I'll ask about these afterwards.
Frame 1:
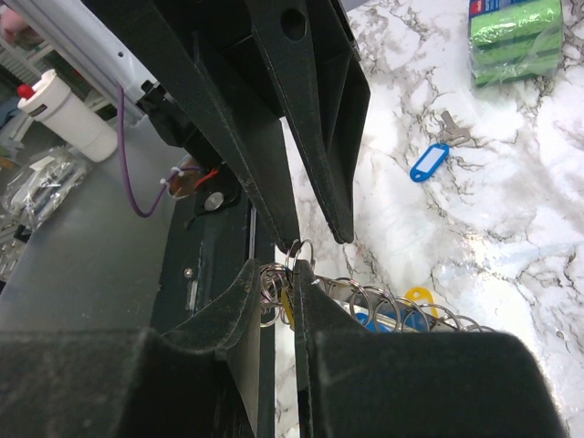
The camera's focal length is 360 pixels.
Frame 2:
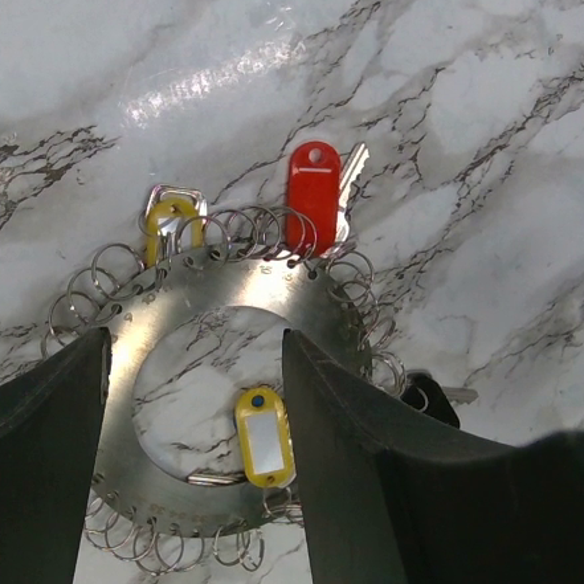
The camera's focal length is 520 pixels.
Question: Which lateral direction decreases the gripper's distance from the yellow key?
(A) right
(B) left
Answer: B

